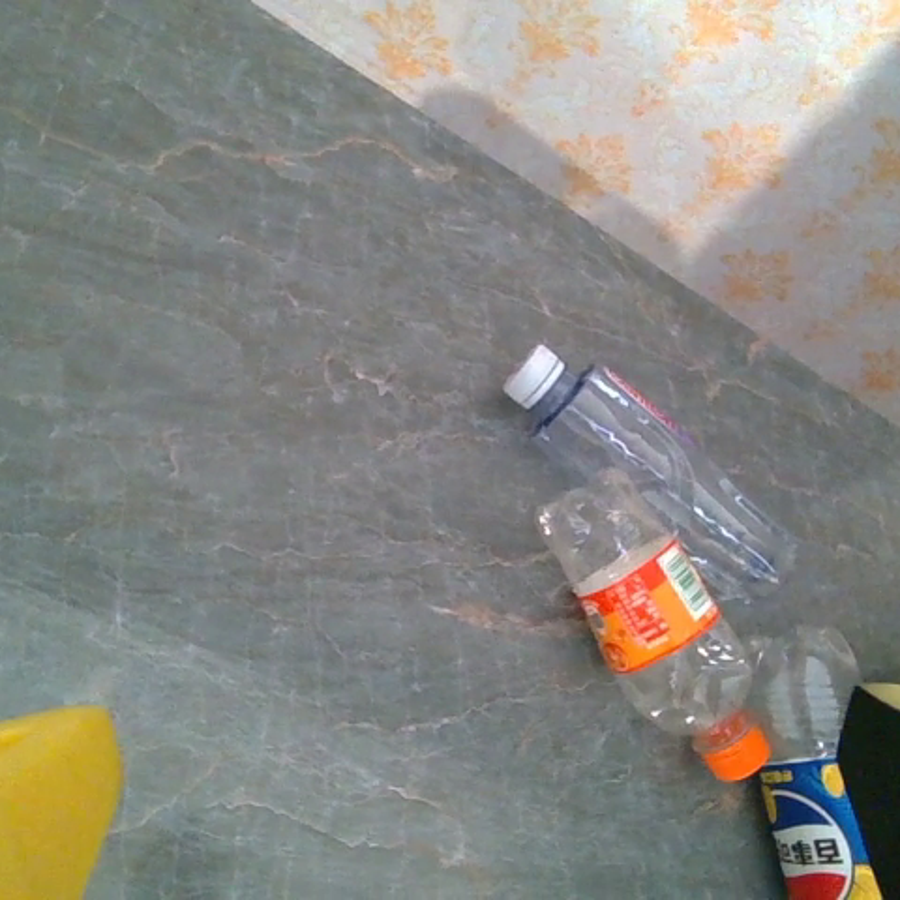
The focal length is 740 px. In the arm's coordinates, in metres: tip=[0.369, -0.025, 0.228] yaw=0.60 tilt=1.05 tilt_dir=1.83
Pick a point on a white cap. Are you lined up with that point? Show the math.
White cap: at (535, 377)
Going straight down, the gripper lands at: (177, 811)
Error right in the picture ≈ 0.131 m
Error up in the picture ≈ 0.202 m
Picture right, in the arm's axes = (cos(yaw), sin(yaw)) = (cos(0.60), sin(0.60)) = (0.825, 0.565)
Picture up, in the arm's axes = (-sin(yaw), cos(yaw)) = (-0.565, 0.825)
Move = error right × picture right + error up × picture up = 0.131 × (0.825, 0.565) + 0.202 × (-0.565, 0.825) = (-0.006, 0.241) m
Target = tip + move = (0.369, -0.025) + (-0.006, 0.241) = (0.363, 0.216) m
Distance to move = √((-0.006)² + 0.241²) = 0.241 m
Lined up (within 0.02 m)? 0.241 ≥ 0.02, so no
